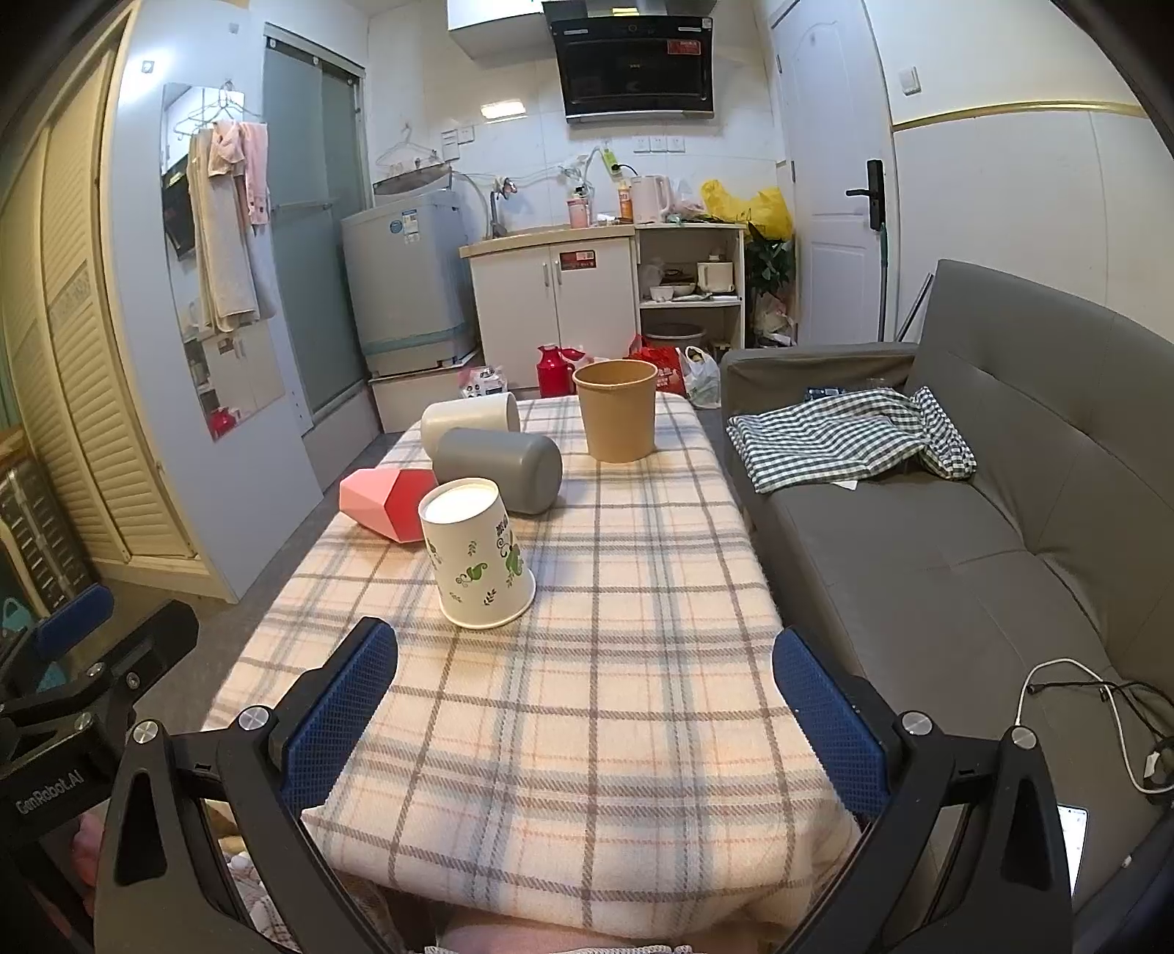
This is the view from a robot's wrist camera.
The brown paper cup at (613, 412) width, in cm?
7.6 centimeters
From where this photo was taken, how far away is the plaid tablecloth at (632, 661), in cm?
25.7 centimeters
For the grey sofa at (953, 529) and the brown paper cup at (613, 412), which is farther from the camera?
The grey sofa
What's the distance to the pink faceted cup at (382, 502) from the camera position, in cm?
34.0 centimeters
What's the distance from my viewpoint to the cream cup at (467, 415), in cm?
46.8 centimeters
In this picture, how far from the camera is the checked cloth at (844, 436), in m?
0.819 meters
